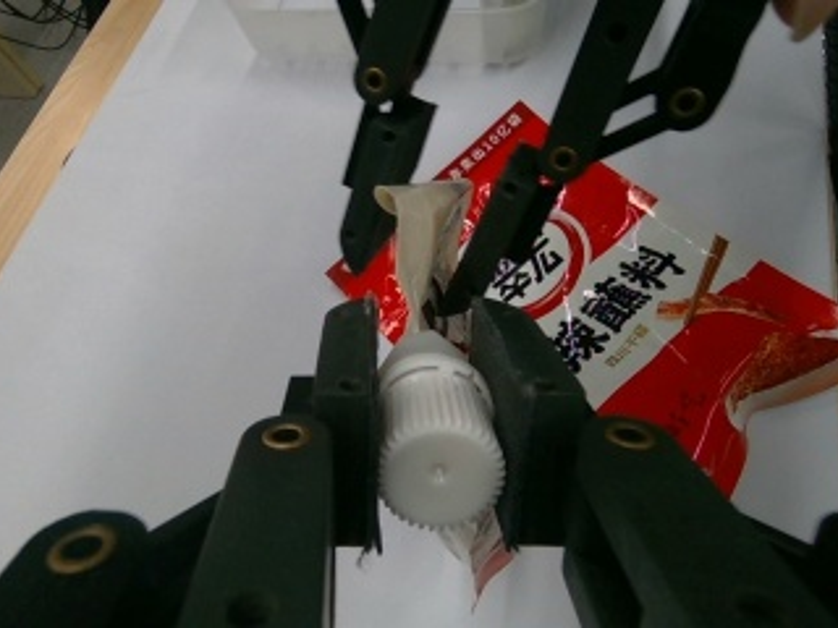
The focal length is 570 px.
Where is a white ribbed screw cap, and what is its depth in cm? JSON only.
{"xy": [438, 453], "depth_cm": 8.2}
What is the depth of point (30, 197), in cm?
45.4
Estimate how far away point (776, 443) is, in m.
0.246
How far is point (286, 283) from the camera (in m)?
0.341
